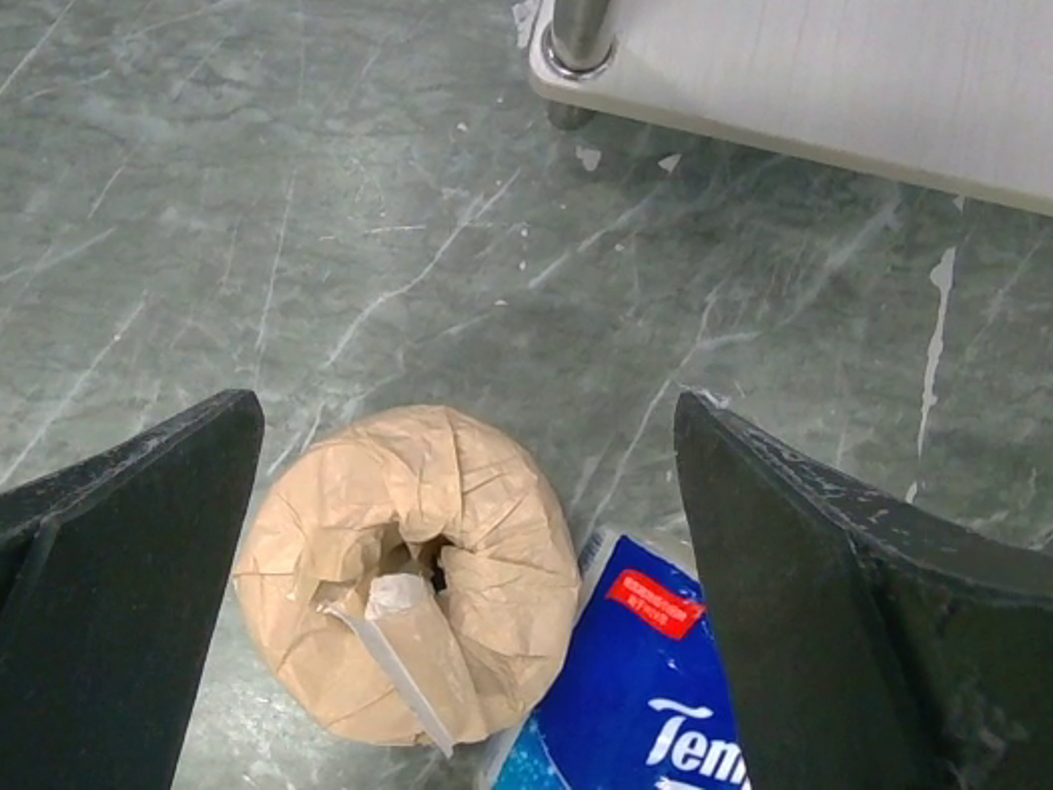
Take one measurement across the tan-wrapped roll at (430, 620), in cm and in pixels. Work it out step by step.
Physical size: about 9.9 cm
Endpoints: (337, 433), (487, 734)
Size in the image = sqrt((487 - 337)^2 + (734 - 433)^2) = 336 px
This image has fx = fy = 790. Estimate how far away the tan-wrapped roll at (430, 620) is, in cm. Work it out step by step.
Depth = focal length * physical size / size in the image = 790 * 9.9 / 336 = 23.3 cm
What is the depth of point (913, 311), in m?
0.370
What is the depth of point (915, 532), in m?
0.081
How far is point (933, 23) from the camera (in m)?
0.319
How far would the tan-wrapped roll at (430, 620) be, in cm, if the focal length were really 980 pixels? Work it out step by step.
Depth = focal length * physical size / size in the image = 980 * 9.9 / 336 = 28.9 cm
